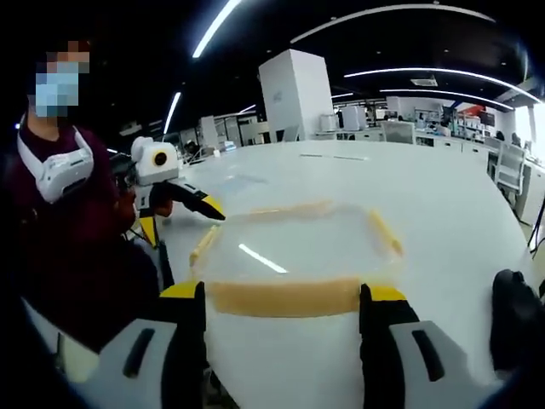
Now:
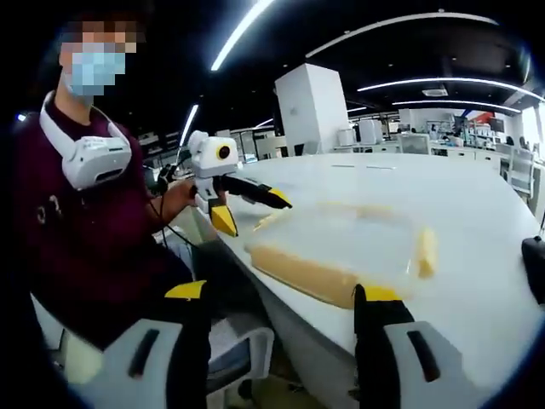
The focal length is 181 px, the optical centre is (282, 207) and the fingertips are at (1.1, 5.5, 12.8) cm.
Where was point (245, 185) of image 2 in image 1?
[183, 192]
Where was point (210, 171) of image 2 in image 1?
[149, 178]
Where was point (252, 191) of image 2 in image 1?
[189, 198]
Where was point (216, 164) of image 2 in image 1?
[154, 170]
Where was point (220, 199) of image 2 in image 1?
[154, 208]
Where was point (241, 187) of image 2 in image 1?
[179, 194]
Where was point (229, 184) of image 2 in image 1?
[167, 191]
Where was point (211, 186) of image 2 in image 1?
[148, 194]
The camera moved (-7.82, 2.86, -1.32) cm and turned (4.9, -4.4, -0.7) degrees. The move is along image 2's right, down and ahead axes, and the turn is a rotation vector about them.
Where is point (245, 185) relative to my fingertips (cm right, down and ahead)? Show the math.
Match in image 1: (183, 192)
Lens distortion: too large to triangulate
Estimated depth ≈ 31.2 cm
Right of the camera ≈ -6.6 cm
Down from the camera ≈ -3.9 cm
From the fingertips = (right, down, depth) - fingertips = (-6.6, -3.9, 31.2) - (1.1, 5.5, 12.8) = (-7.7, -9.4, 18.4) cm
Is that point where the fingertips would close? no
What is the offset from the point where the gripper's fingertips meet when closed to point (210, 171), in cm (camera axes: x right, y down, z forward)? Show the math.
Match in image 1: (149, 178)
Lens distortion: too large to triangulate
Estimated depth ≈ 28.8 cm
Right of the camera ≈ -12.4 cm
Down from the camera ≈ -6.1 cm
From the fingertips = (right, down, depth) - fingertips = (-12.4, -6.1, 28.8) - (1.1, 5.5, 12.8) = (-13.5, -11.6, 16.0) cm
Is that point where the fingertips would close? no
